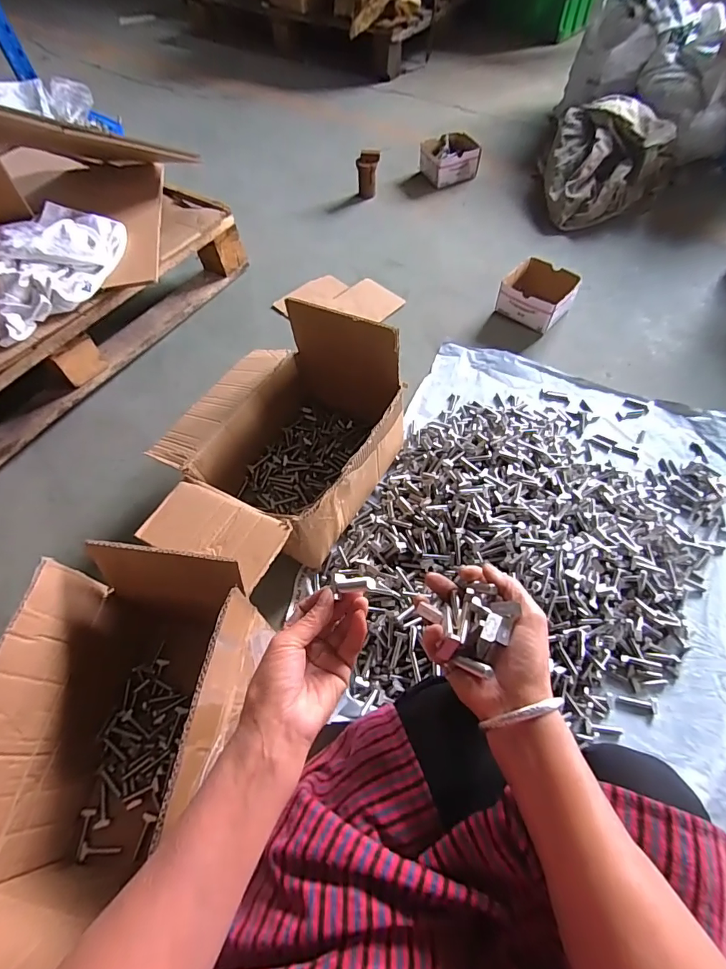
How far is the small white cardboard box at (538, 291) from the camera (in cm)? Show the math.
Endpoints: (502, 279), (568, 309)
Real size: about 18.2 cm
Size in pixels = sqrt((568 - 502)^2 + (309 - 279)^2) = 72 px
Focal length: about 440 px
Distance from the camera = focal length * real size / size in pixels = 440 * 18.2 / 72 = 111.2 cm
